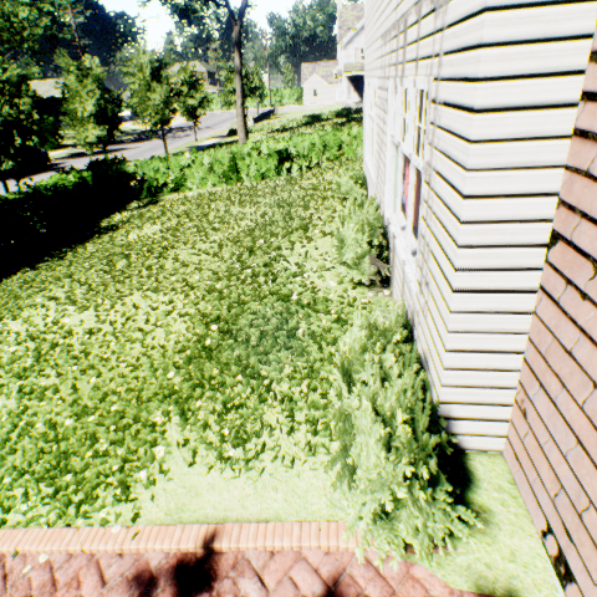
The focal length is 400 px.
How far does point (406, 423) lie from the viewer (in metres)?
3.19

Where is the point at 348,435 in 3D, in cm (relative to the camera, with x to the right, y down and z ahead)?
(43, 119, 364)

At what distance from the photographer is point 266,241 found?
304 inches

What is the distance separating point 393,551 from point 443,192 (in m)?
2.54

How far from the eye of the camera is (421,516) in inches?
110

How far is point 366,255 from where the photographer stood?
5.98 m

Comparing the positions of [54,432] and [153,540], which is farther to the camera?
[54,432]

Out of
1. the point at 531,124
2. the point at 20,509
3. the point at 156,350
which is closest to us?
the point at 531,124

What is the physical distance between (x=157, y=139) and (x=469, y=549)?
141 ft

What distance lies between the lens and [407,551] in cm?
320

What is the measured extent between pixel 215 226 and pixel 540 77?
9.30 meters

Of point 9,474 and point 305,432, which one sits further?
point 9,474

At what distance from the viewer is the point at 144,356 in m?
5.88

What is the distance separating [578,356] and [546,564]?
1679mm

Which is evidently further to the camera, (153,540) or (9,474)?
(9,474)

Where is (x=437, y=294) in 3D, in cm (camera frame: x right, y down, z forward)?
(110, -5, 325)

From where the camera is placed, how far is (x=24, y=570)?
3.45 meters

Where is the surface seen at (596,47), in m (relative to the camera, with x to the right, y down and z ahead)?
(1.52, -1.29, 2.01)

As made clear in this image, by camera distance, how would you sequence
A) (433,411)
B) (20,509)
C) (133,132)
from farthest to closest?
(133,132)
(20,509)
(433,411)

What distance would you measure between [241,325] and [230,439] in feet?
4.70

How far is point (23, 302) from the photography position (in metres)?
8.41

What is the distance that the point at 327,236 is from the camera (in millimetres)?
8027

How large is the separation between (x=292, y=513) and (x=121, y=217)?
518 inches
